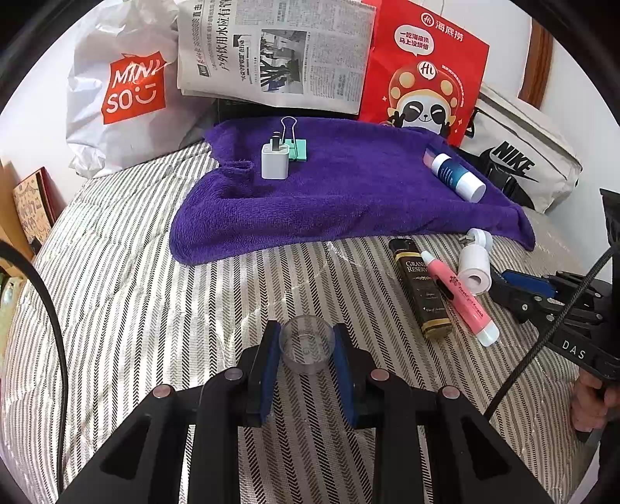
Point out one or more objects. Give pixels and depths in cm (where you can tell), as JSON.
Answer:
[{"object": "red panda bag", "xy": [422, 74]}, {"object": "blue-and-white bottle", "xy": [457, 178], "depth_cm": 23.6}, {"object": "white charger plug", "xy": [274, 161], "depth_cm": 20.4}, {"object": "small clear plastic cup", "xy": [307, 348]}, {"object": "white Nike bag", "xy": [519, 163]}, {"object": "purple towel", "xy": [349, 194]}]

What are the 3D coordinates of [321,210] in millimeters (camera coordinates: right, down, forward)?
(10, -37, 148)

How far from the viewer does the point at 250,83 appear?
0.715 feet

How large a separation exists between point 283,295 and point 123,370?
0.11m

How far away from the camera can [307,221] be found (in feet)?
0.50

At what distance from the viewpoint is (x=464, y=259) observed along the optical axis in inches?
6.09

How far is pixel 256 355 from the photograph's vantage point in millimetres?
88

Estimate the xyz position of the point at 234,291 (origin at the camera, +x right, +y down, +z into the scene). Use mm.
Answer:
(-43, 14, 140)

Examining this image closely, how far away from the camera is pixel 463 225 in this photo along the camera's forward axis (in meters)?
0.18

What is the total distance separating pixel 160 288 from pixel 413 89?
41.8cm

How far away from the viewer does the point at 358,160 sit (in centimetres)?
26.6

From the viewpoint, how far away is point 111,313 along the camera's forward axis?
11.8cm

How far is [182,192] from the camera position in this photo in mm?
207

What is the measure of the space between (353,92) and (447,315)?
0.32 metres

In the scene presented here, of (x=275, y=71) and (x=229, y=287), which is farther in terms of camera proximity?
(x=275, y=71)

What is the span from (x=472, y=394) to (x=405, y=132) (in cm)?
35.8

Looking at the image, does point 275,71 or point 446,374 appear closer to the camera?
point 446,374

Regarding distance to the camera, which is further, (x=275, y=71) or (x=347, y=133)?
(x=347, y=133)
